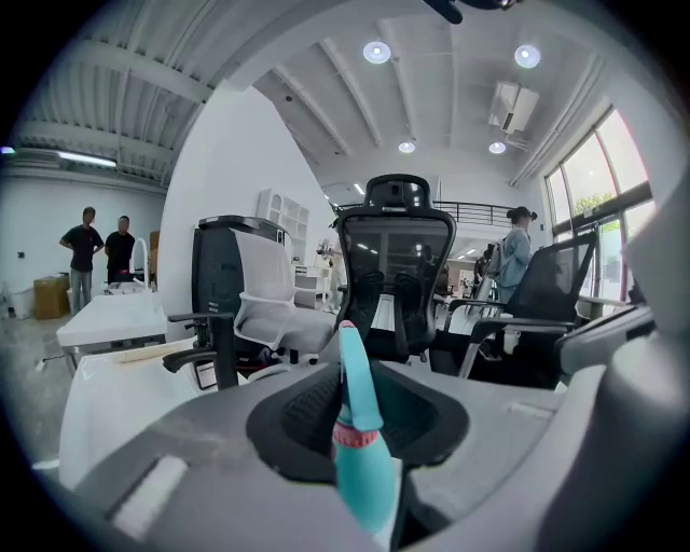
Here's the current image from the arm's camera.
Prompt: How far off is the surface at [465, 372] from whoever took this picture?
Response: Maybe 37.5 cm.

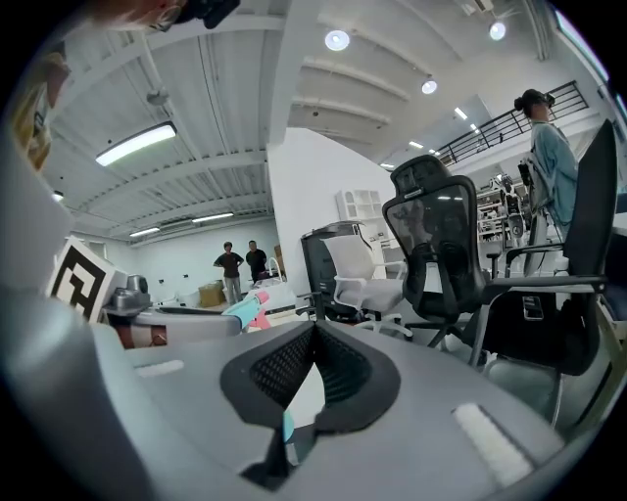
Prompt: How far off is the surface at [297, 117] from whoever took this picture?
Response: Maybe 398.7 cm.

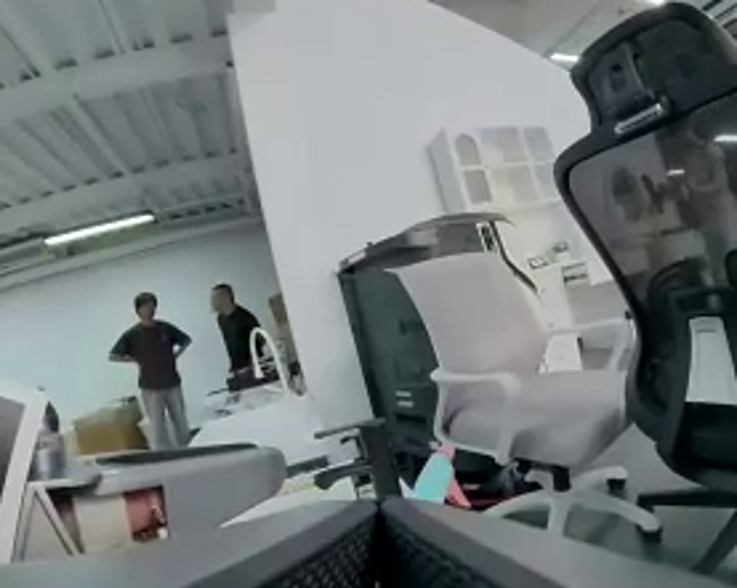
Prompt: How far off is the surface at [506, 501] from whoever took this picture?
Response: Maybe 109.0 cm.

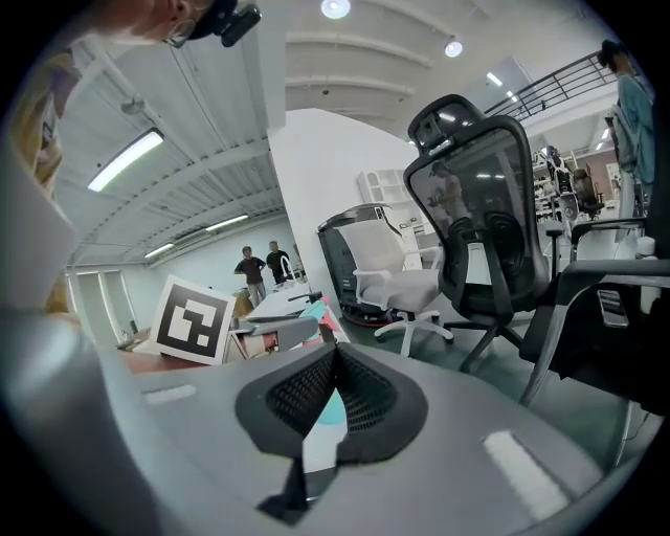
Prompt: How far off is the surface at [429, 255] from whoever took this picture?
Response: Maybe 227.7 cm.

